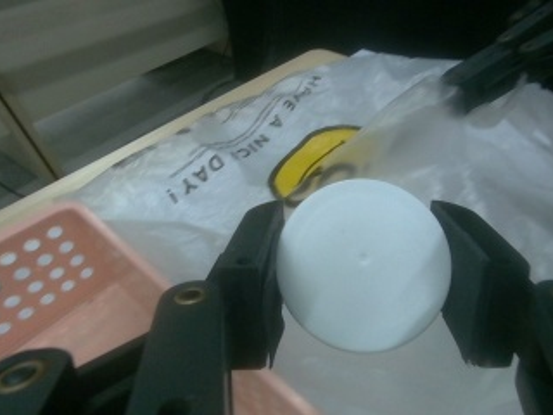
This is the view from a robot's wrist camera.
Operator: Suppose the picture is rotated 270 degrees counterclockwise. Is the white ball then in the bottom or top half?
Robot: bottom
Operator: Which image direction, right or left, takes a centred tool toward the white ball?
Robot: right
